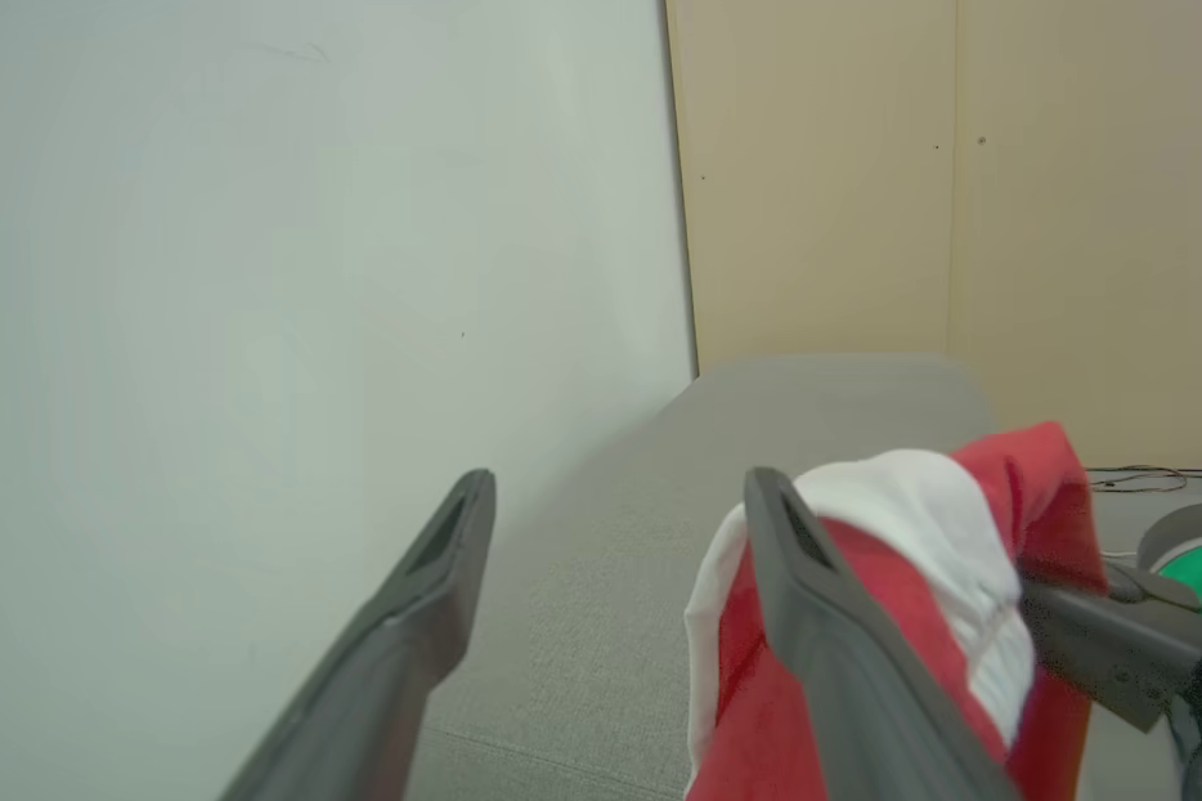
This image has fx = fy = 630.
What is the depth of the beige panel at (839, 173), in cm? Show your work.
True size ≈ 50.9 cm
Opposite edges: (681, 173), (952, 173)
Size in the image = 952 − 681 = 271 px
Depth = focal length × true size ÷ size in the image = 630 × 50.9 ÷ 271 = 118.3 cm
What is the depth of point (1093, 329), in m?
1.204
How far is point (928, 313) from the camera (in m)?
1.266
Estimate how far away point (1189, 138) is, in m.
1.051
